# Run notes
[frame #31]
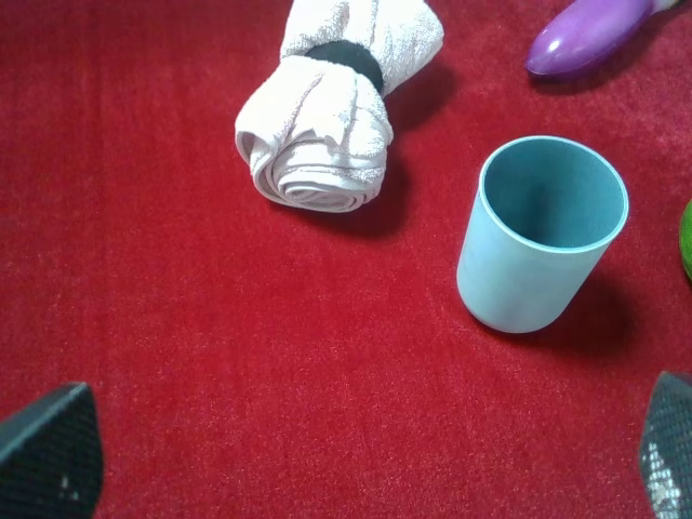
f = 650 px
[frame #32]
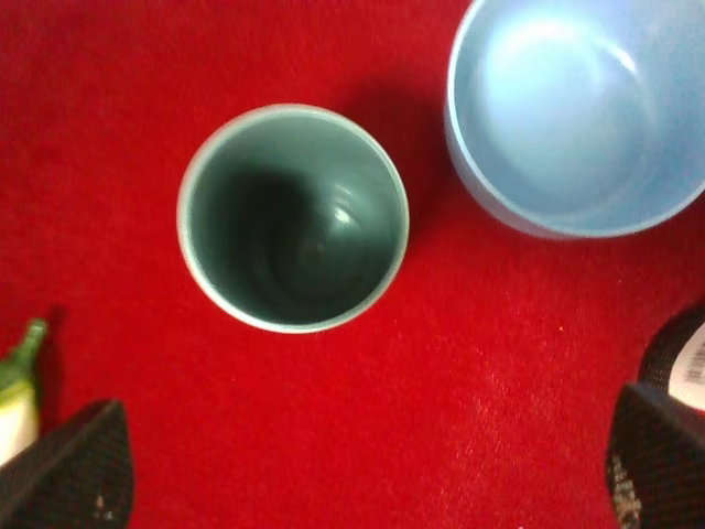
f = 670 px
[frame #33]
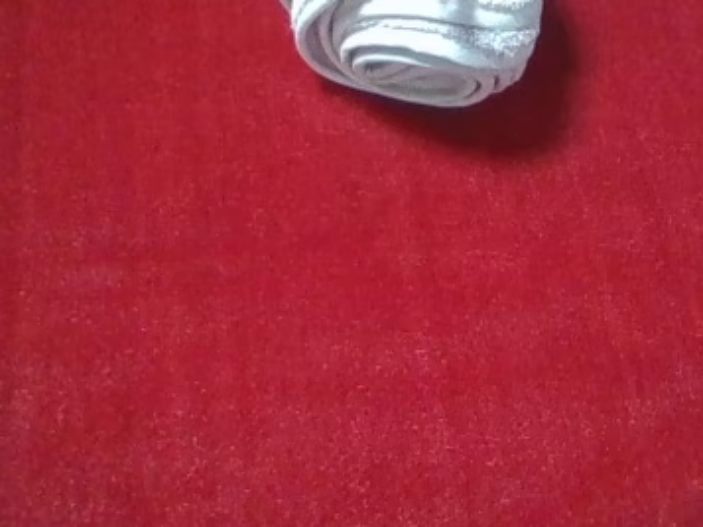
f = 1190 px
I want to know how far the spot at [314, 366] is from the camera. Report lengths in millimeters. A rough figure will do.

366 mm, roughly.

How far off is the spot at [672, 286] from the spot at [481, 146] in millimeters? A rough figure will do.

The distance is about 81 mm.

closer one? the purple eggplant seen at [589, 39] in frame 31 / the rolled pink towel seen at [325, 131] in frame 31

The nearer one is the rolled pink towel.

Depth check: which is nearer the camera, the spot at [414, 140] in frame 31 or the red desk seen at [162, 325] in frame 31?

The red desk seen at [162, 325] in frame 31.

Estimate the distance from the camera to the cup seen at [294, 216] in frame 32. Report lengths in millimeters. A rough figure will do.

298 mm or so.

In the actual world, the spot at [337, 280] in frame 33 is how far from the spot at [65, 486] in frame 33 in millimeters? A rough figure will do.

Roughly 101 mm in a straight line.

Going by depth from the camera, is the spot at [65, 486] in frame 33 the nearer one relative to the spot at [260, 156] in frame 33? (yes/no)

Yes

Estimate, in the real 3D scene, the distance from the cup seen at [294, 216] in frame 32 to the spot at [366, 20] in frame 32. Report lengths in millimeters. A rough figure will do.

About 101 mm apart.

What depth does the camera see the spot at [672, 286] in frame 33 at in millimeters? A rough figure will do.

The depth is 379 mm.

